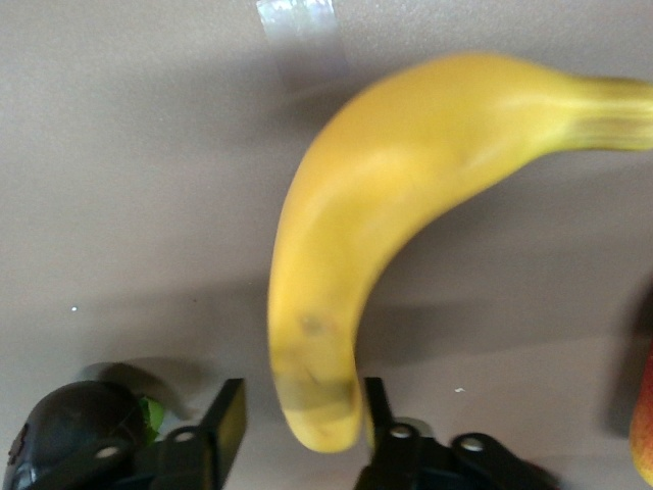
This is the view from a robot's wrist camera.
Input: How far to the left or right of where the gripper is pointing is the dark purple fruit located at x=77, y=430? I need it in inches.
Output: Roughly 3.9 inches to the left for the dark purple fruit located at x=77, y=430.
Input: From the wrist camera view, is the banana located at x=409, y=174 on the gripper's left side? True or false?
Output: false
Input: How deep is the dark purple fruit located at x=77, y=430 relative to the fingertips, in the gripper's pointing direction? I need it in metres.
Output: 0.005 metres more.
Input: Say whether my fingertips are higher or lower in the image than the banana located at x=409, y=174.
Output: In the image, the fingertips appear lower than the banana located at x=409, y=174.
